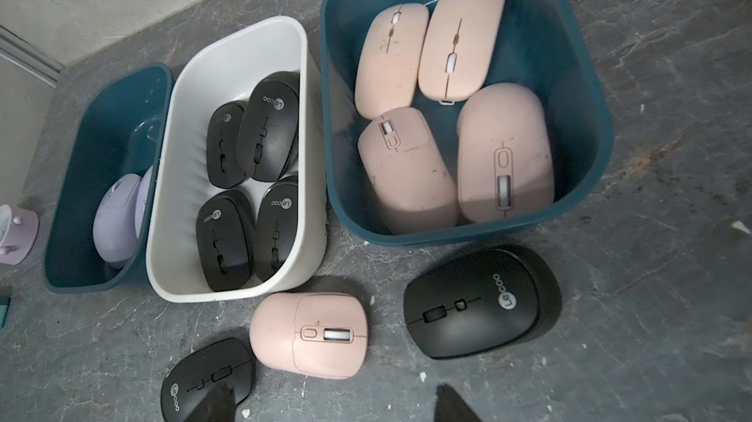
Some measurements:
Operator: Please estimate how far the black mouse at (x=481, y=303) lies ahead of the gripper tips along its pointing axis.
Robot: 97 mm.
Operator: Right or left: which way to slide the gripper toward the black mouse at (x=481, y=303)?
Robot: Right.
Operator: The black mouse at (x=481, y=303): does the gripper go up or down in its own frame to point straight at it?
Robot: Down.
